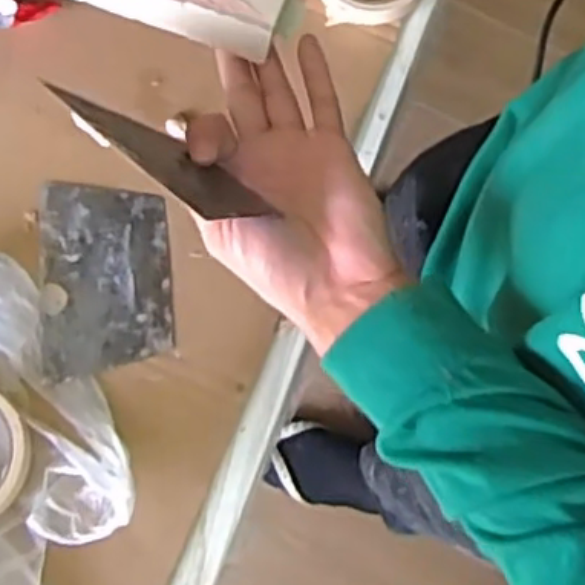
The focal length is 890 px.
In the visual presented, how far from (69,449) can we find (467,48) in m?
1.053

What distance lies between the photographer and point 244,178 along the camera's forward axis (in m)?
0.492

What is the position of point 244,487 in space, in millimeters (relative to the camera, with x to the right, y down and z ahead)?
(-34, 132, 650)

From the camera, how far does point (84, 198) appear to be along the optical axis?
66.4cm

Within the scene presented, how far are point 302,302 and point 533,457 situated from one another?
0.127 meters

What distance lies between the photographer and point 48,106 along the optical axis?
67.3cm

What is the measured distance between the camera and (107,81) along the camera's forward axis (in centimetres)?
67.2

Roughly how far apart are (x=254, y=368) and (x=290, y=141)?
222mm

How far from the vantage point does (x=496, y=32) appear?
4.724 feet

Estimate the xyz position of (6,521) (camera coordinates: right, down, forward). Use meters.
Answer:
(-0.193, 0.151, 0.631)

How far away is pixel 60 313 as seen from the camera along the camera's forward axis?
0.655 metres

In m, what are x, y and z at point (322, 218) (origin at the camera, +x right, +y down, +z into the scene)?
(0.015, -0.040, 0.466)

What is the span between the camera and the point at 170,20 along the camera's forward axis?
46.8cm

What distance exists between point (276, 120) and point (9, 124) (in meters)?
0.278

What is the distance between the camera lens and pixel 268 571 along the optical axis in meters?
1.360

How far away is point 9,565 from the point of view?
0.620m

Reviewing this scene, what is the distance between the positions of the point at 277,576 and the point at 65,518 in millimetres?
797

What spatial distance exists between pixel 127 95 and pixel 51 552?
32.9cm
